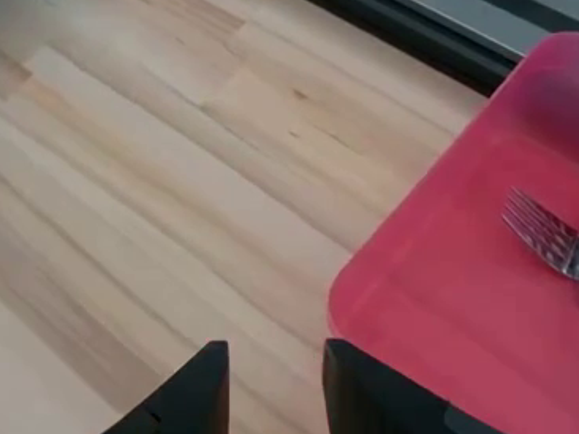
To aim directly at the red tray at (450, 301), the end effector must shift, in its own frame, down.
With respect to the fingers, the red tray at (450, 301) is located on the right.
